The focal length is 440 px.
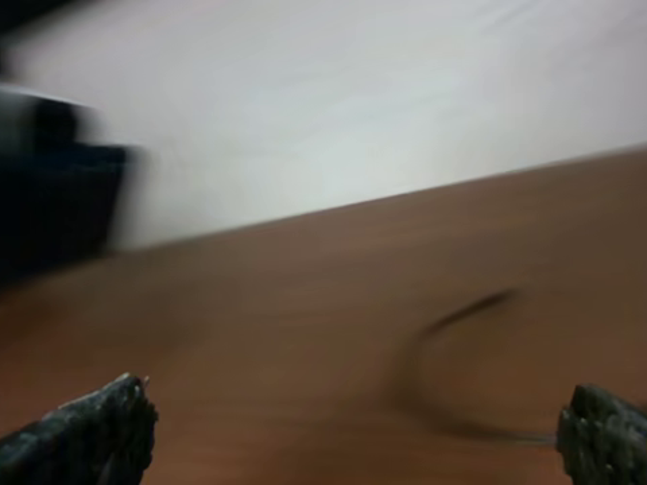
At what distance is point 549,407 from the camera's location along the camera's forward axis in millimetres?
263

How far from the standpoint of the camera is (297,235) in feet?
2.20

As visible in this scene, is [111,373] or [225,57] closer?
[111,373]

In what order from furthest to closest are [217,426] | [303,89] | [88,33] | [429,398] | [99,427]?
[88,33] → [303,89] → [217,426] → [429,398] → [99,427]

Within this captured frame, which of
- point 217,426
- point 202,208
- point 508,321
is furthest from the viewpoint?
point 202,208

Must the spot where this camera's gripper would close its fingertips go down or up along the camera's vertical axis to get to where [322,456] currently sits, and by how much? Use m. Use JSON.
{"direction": "down", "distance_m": 0.116}

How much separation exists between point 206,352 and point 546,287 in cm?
35.2

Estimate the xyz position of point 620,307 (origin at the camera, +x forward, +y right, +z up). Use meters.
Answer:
(0.304, 0.220, -0.048)

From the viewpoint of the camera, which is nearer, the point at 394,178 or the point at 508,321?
the point at 508,321

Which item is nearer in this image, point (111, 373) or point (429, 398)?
point (429, 398)

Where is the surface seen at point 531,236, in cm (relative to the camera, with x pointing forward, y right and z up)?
(42.3, 20.9, 0.6)

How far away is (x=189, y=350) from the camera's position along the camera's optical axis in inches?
20.06

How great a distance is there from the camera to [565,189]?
1.552ft

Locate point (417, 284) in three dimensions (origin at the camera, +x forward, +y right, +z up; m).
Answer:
(0.436, 0.095, -0.043)

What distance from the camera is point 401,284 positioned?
44.8 cm

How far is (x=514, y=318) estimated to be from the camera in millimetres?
340

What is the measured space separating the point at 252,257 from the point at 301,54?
296 mm

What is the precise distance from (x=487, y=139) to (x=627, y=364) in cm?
37.2

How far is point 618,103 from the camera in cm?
48.8

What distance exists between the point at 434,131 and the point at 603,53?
0.700 ft

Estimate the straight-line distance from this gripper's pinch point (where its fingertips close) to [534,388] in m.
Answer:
0.23

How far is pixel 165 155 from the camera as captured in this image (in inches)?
30.42

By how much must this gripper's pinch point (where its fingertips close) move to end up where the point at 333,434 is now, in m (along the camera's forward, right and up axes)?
(0.225, 0.000, -0.106)

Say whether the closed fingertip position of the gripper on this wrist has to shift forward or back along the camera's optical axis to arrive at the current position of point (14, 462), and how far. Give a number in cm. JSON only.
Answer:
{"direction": "back", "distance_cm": 3.1}

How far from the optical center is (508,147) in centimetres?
56.2

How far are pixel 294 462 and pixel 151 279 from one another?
53.0 cm

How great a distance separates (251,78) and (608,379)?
569mm
